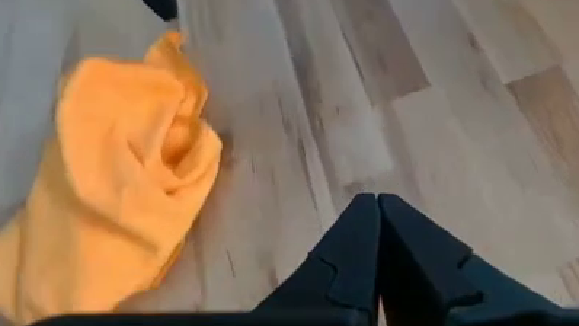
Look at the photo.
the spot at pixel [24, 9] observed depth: 51.3 centimetres
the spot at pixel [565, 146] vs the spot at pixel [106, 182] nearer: The spot at pixel [565, 146]
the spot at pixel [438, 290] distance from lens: 6.3 centimetres
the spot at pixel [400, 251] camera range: 7.9 centimetres
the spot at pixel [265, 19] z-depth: 39.5 centimetres
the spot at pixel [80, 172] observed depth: 31.4 centimetres
